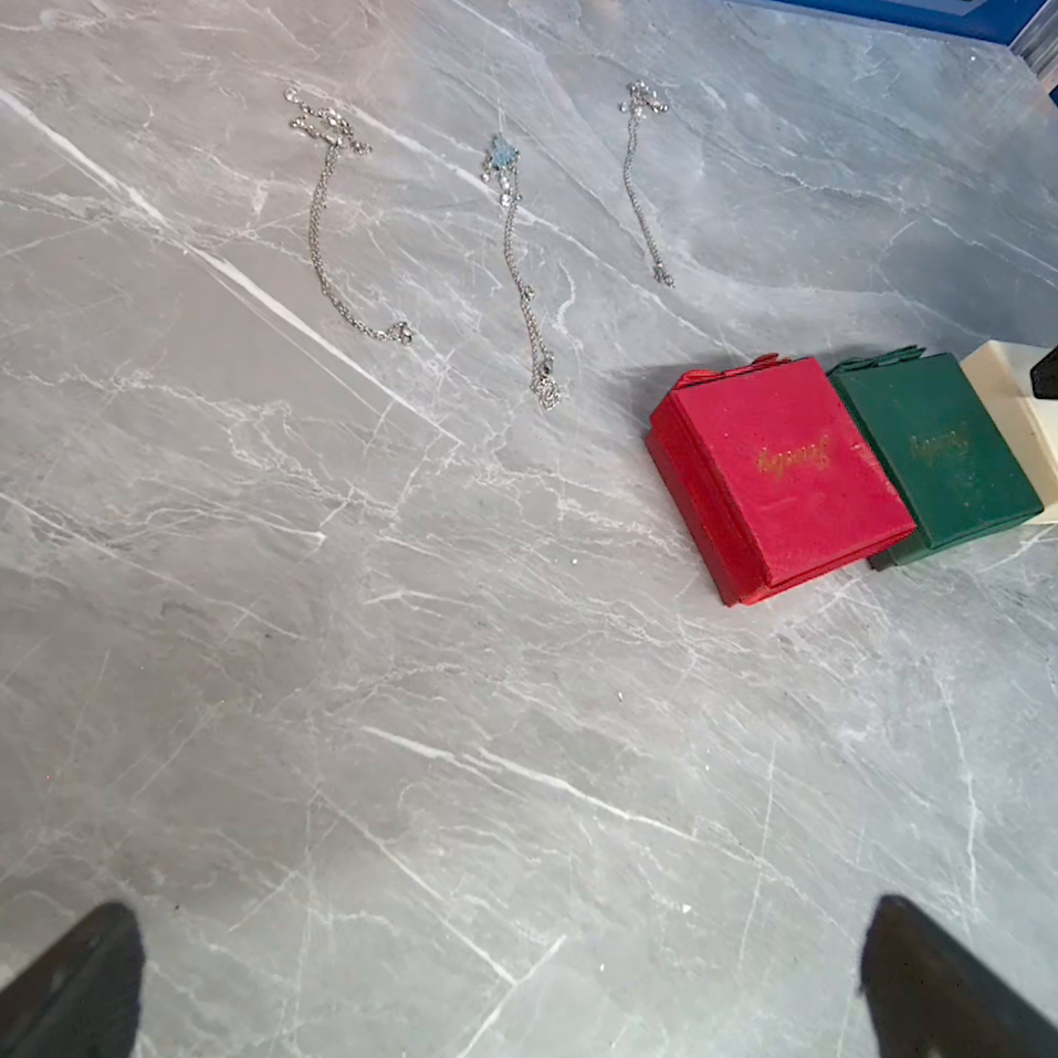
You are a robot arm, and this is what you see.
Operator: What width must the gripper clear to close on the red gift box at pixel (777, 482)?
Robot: 8.6 centimeters
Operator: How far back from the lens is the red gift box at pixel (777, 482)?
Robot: 30.2 centimeters
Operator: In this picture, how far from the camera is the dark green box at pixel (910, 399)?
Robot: 35.0 centimeters
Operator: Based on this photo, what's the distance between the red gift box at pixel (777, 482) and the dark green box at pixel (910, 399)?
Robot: 10.1 centimeters
